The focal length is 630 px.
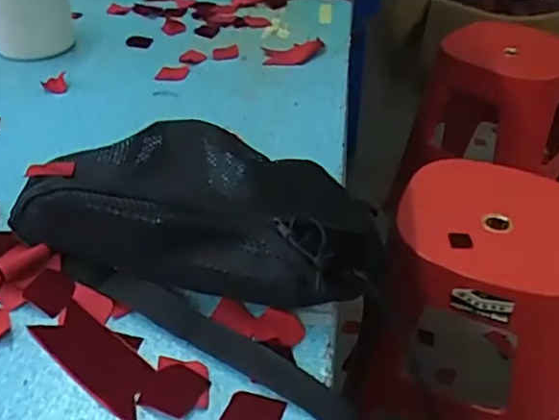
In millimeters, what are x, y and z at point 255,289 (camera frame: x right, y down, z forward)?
(-16, 54, 431)

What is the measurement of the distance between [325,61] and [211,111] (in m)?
0.18

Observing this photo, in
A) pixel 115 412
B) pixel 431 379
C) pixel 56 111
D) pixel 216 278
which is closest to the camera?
pixel 115 412

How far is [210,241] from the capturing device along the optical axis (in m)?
0.43

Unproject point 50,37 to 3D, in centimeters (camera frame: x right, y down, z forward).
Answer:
(-28.8, -21.5, 76.3)

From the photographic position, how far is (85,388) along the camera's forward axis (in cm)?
39.6

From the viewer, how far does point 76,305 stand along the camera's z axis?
0.44 metres

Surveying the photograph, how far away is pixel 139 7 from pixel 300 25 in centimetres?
24.6

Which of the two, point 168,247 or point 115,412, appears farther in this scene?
point 168,247

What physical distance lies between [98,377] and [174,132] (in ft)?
0.65

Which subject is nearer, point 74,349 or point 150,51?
point 74,349

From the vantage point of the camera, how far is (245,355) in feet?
1.36

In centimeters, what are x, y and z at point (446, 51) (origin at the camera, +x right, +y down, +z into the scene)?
(35.3, -33.6, 132.3)

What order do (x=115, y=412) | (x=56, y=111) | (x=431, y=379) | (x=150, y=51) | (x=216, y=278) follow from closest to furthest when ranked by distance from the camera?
(x=115, y=412) < (x=216, y=278) < (x=56, y=111) < (x=150, y=51) < (x=431, y=379)

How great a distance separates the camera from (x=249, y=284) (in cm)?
42.8

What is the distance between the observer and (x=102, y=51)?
78.4 cm

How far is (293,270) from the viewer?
1.370 ft

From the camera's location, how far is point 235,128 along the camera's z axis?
652 mm

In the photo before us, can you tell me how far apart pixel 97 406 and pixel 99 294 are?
0.09 metres

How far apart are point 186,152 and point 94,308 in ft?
0.44

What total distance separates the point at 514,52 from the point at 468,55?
0.523 ft

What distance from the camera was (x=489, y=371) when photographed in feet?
4.49

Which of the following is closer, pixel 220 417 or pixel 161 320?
pixel 220 417
